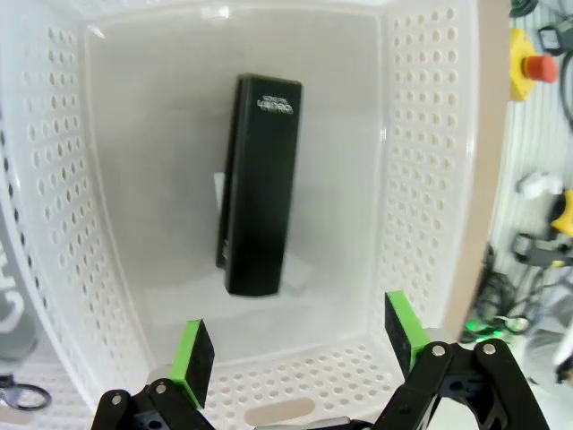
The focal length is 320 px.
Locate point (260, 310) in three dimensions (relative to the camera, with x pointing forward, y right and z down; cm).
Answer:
(23.4, -1.9, 6.7)

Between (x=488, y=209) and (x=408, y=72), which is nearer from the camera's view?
(x=408, y=72)

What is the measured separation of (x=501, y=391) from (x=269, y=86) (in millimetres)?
153

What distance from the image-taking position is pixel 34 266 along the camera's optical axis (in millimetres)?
110

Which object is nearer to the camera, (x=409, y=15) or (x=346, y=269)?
(x=409, y=15)

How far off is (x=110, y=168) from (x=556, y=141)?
67.3 centimetres

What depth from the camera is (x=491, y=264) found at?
481mm

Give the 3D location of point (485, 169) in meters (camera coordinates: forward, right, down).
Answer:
(0.249, 0.175, -0.044)

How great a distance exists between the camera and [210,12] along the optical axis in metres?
0.154

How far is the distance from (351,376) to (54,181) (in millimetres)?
242

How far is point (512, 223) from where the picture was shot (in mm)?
480

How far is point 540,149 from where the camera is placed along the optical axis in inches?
17.23

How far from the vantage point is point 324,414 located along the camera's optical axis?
20.7 cm

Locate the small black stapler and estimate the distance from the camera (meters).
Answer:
[260, 184], 0.152 meters

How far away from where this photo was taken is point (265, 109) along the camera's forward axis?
14.6 centimetres

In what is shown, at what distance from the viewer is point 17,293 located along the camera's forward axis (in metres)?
0.157

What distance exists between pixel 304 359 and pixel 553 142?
1.881 ft

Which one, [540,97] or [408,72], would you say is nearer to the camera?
[408,72]
